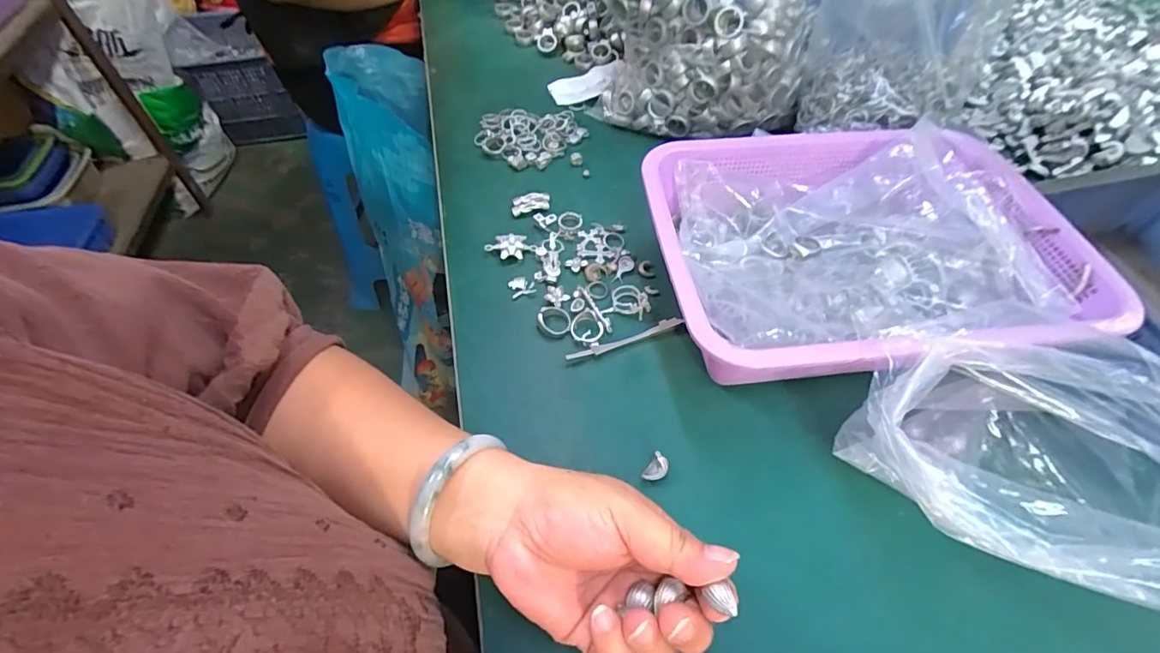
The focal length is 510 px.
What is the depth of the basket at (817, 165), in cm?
40.0
